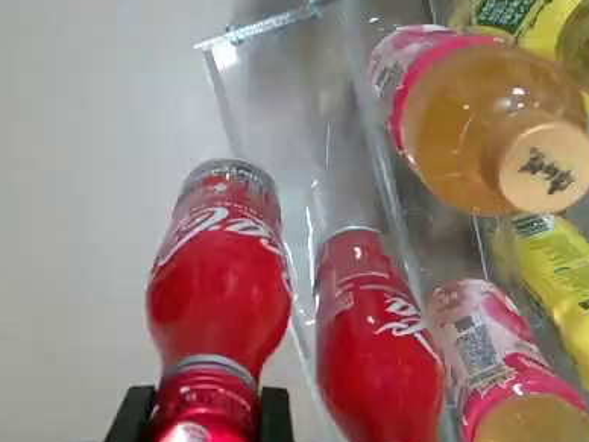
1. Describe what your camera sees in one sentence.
A gripper at the bottom edge is at a red cola bottle, beside clear plastic dividers holding another red bottle and several pink-labelled and yellow drinks.
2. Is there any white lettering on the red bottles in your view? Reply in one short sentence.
Yes, the red bottles have white lettering.
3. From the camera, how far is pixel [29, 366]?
56.3 centimeters.
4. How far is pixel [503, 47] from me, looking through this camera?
22.9 centimeters.
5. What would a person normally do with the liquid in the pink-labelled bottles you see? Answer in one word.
Drink
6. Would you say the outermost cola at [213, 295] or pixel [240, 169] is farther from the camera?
Pixel [240, 169].
